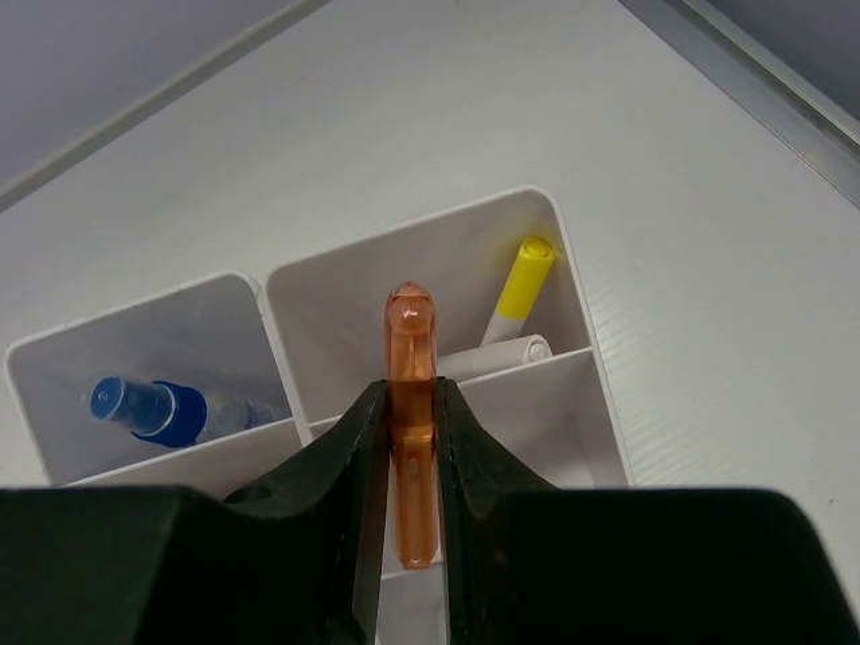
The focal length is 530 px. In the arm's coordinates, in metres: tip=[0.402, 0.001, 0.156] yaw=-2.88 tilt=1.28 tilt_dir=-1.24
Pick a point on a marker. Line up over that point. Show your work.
Marker: at (535, 255)
Where the gripper would land: (414, 394)
Offset right in the image ≈ 0.037 m
Offset up in the image ≈ 0.049 m
Image right, in the arm's axes = (cos(yaw), sin(yaw)) = (cos(-2.88), sin(-2.88)) = (-0.966, -0.259)
Image up, in the arm's axes = (-sin(yaw), cos(yaw)) = (0.259, -0.966)
Move = offset right × image right + offset up × image up = 0.037 × (-0.966, -0.259) + 0.049 × (0.259, -0.966) = (-0.023, -0.057) m
Goal = tip + move = (0.402, 0.001) + (-0.023, -0.057) = (0.379, -0.056) m
Length of the move = √((-0.023)² + (-0.057)²) = 0.061 m
Lined up already (within 0.02 m)? 0.061 ≥ 0.02, so no
